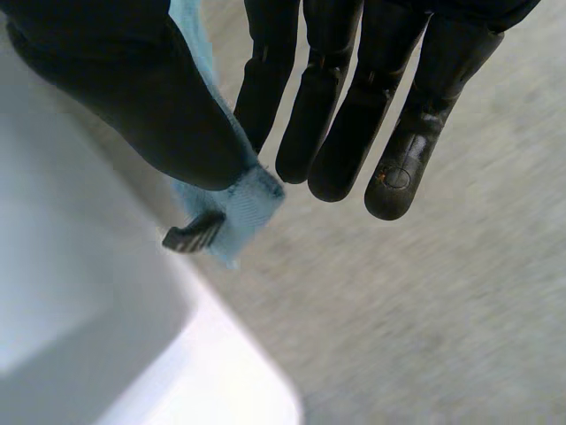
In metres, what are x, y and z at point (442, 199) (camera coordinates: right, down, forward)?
(0.282, -0.017, 0.602)

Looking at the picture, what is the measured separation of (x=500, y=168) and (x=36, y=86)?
0.847m

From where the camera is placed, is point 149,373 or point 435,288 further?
point 435,288

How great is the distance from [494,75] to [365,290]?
0.424 metres

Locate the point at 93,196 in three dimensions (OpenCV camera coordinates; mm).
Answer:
(-305, -22, 567)

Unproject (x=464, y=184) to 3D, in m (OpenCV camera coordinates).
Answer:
(0.317, -0.043, 0.594)

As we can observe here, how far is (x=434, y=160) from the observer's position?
0.597 meters

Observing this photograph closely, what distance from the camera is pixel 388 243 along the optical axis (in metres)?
0.623

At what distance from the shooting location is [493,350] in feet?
2.025

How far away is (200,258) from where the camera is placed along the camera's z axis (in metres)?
0.671

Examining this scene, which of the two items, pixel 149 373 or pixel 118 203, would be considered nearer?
pixel 149 373

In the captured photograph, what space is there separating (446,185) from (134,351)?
0.543 metres

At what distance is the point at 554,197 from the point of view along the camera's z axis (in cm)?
57.7

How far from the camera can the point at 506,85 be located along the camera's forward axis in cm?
56.9

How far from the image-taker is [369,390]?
2.149ft

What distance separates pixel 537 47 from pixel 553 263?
1.176 ft

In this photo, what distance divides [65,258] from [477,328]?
2.184ft

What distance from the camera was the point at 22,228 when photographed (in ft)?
1.347

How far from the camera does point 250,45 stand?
61.9 cm

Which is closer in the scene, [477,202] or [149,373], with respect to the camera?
[149,373]

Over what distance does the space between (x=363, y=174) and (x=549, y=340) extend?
1.426 feet
